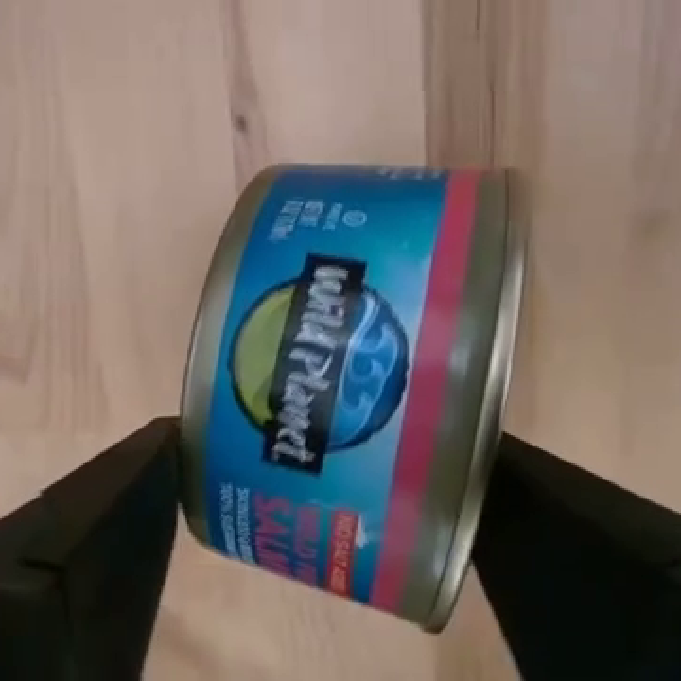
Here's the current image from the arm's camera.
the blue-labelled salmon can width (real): 45 mm
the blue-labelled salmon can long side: 65 mm
